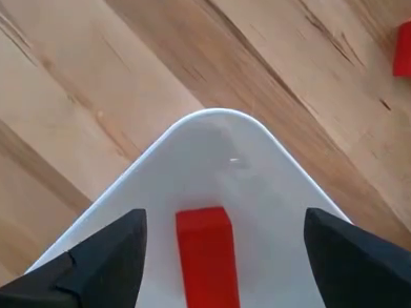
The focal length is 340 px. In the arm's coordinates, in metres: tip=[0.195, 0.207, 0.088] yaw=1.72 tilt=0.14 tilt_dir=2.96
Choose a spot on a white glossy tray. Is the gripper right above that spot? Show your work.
White glossy tray: at (221, 154)
Going straight down, the gripper lands at: (207, 157)
Gap right in the image ≈ 0.008 m
Gap up in the image ≈ 0.002 m
Image right, in the arm's axes = (cos(yaw), sin(yaw)) = (cos(1.72), sin(1.72)) = (-0.149, 0.989)
Image up, in the arm's axes = (-sin(yaw), cos(yaw)) = (-0.989, -0.149)
Move = gap right · image right + gap up · image up = 0.008 · (-0.149, 0.989) + 0.002 · (-0.989, -0.149) = (-0.003, 0.008) m
Target = tip + move = (0.195, 0.207) + (-0.003, 0.008) = (0.192, 0.215) m
Distance to move = √((-0.003)² + 0.008²) = 0.009 m
Lined up (within 0.02 m)? 0.009 < 0.02, so yes
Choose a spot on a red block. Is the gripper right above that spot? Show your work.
Red block: at (206, 263)
Going straight down, the gripper lands at: (207, 157)
Gap right in the image ≈ -0.002 m
Gap up in the image ≈ -0.048 m
Image right, in the arm's axes = (cos(yaw), sin(yaw)) = (cos(1.72), sin(1.72)) = (-0.149, 0.989)
Image up, in the arm's axes = (-sin(yaw), cos(yaw)) = (-0.989, -0.149)
Move = gap right · image right + gap up · image up = -0.002 · (-0.149, 0.989) + (-0.048) · (-0.989, -0.149) = (0.048, 0.005) m
Target = tip + move = (0.195, 0.207) + (0.048, 0.005) = (0.243, 0.212) m
Distance to move = √(0.048² + 0.005²) = 0.048 m
Lined up (within 0.02 m)? 0.048 ≥ 0.02, so no
